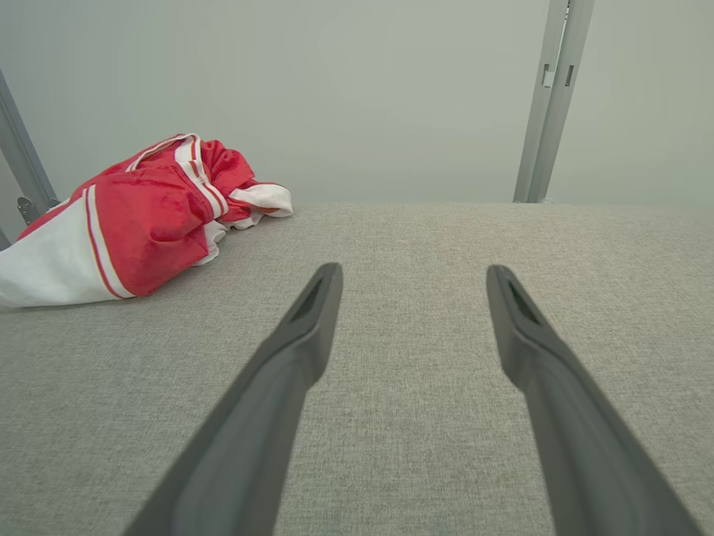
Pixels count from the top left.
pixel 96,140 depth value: 73 cm
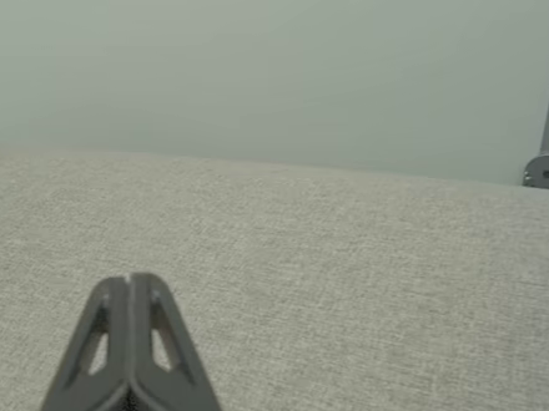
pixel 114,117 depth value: 76 cm
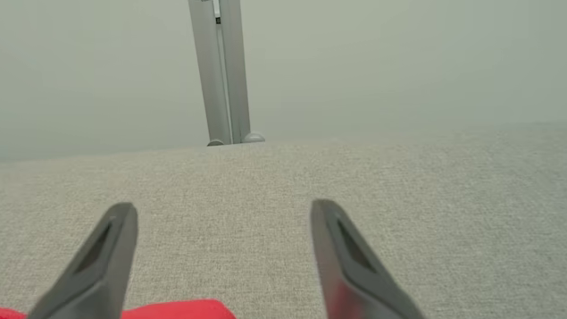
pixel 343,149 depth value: 43 cm
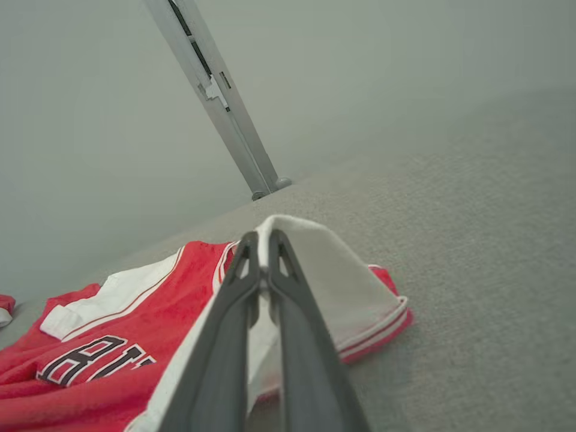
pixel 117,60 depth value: 52 cm
